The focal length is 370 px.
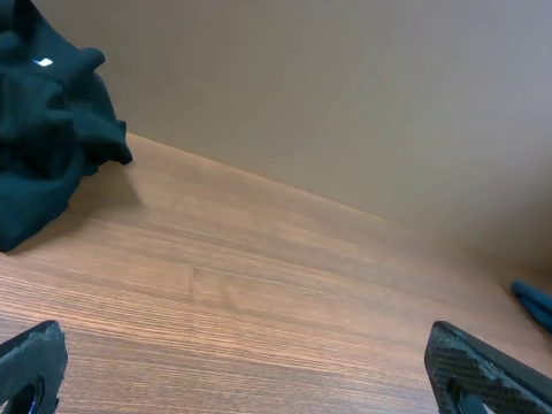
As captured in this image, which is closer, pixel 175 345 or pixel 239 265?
pixel 175 345

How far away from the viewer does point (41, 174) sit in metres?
0.316

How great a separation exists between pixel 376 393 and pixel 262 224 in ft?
0.823

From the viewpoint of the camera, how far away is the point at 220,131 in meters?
0.597

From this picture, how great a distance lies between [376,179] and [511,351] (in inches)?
13.04

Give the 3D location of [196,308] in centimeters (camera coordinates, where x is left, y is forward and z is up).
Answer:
(7.4, 33.7, -9.3)

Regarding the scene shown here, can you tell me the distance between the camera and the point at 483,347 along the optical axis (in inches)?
3.14

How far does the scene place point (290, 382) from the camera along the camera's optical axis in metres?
0.318

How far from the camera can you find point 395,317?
18.82 inches

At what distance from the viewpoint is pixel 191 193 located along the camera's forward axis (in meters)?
0.502

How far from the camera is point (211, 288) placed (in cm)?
36.8

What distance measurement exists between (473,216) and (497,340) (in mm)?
310

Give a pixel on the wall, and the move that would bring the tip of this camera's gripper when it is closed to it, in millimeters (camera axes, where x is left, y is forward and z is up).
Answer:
(342, 79), offset (-108, 485, 228)

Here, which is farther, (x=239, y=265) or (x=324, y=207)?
(x=324, y=207)

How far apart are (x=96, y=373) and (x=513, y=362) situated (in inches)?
10.05

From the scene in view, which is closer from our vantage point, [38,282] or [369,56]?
[38,282]

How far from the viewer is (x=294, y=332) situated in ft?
1.217

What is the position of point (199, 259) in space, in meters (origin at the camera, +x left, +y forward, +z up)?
(0.083, 0.397, -0.056)
